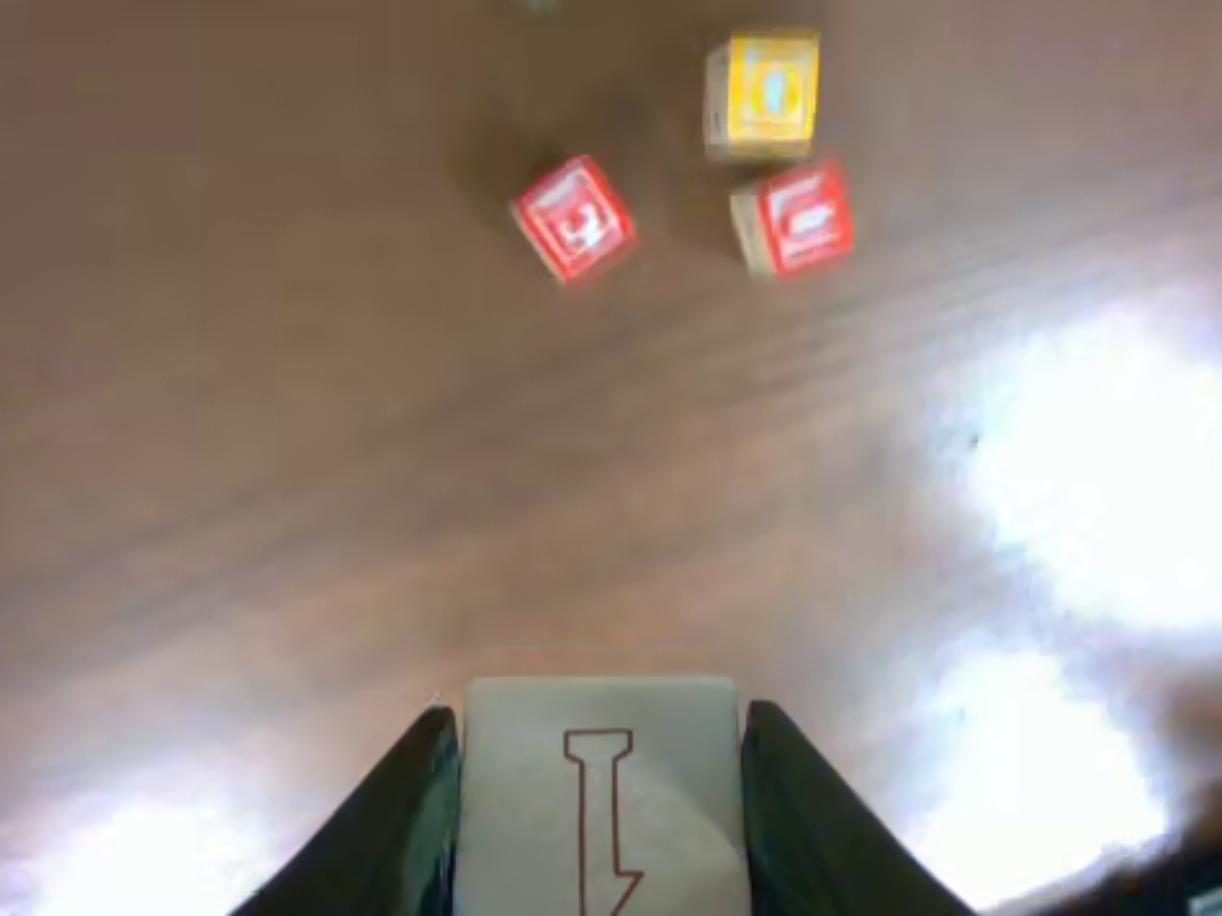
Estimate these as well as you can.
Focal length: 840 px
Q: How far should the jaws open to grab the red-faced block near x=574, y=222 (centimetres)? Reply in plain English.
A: For the red-faced block near x=574, y=222, the width is 3.1 cm.
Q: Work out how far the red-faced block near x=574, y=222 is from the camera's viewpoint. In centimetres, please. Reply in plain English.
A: The depth of the red-faced block near x=574, y=222 is 27.5 cm.
